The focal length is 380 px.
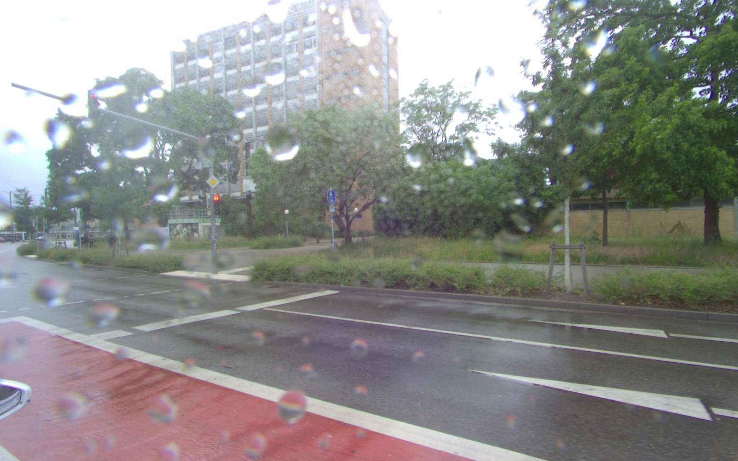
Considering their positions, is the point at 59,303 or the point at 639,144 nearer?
the point at 59,303

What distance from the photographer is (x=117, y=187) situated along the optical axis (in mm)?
20558

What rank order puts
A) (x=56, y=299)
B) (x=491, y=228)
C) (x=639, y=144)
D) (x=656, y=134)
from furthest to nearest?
(x=491, y=228)
(x=639, y=144)
(x=656, y=134)
(x=56, y=299)

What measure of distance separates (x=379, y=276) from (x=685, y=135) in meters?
9.70

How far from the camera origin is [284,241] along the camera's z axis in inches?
1208

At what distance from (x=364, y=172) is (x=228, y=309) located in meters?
16.5

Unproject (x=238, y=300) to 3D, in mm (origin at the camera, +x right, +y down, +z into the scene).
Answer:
(-3187, 1639, 9324)

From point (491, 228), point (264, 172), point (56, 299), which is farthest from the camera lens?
point (491, 228)

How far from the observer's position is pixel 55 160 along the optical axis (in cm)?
4469

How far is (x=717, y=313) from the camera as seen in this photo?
6.86m

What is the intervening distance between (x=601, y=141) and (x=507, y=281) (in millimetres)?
3598

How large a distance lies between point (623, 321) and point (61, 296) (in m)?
13.4

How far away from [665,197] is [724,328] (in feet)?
20.9

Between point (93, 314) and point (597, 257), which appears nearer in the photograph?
point (93, 314)

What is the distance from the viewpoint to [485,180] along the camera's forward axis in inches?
915

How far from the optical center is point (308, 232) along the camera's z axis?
46.4 m

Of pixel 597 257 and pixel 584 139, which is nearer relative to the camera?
pixel 584 139

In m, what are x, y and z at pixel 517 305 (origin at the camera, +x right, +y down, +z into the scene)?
(3.19, 1.57, 8.23)

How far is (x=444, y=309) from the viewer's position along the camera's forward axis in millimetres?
9759

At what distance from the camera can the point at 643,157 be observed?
11783mm

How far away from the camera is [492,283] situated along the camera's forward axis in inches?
396

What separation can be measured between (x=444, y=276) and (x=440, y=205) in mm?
12005

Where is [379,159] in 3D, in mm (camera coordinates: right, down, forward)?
(650, -4429, 24830)
